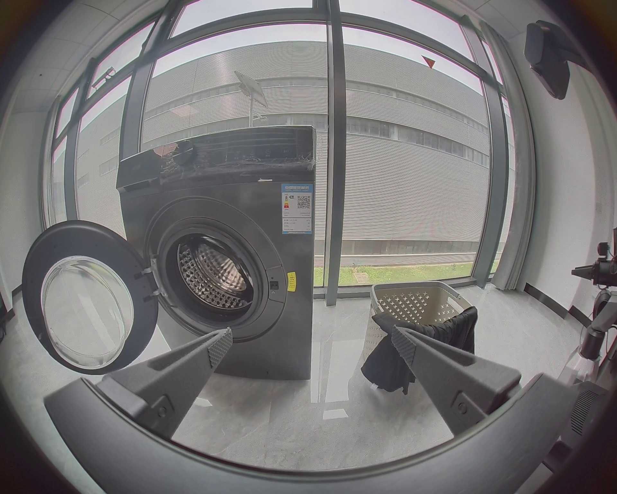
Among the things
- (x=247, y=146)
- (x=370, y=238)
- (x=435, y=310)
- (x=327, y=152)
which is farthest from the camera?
(x=370, y=238)

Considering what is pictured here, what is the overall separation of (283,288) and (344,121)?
84.3 cm

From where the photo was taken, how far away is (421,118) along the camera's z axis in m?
0.803

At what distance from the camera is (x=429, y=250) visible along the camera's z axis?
1.120 m

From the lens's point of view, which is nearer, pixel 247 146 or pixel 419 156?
pixel 247 146

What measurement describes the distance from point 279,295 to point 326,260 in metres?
0.621

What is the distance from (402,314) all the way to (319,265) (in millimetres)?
592

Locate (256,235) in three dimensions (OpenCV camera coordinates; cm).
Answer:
(-11.7, -2.5, 36.9)

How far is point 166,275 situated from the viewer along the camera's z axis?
0.398 metres

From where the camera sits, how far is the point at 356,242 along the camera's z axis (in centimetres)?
107.8

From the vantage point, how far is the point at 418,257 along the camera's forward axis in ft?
3.719

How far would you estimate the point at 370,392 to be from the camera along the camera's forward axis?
49.3 cm

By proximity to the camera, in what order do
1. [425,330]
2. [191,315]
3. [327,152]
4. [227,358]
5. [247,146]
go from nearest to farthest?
[247,146] → [425,330] → [191,315] → [227,358] → [327,152]

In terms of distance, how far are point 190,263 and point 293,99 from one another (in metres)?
1.022

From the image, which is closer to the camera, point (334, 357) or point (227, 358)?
point (227, 358)

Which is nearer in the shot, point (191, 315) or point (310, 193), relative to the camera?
point (310, 193)

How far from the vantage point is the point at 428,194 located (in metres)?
0.982

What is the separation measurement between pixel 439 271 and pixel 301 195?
4.762 feet

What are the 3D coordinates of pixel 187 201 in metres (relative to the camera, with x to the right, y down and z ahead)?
(-0.284, -0.106, 0.334)

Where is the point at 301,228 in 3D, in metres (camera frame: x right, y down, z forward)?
(-0.015, -0.040, 0.365)

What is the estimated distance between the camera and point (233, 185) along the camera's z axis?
32.6 cm

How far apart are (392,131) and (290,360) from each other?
4.256ft

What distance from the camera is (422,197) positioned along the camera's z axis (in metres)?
0.989
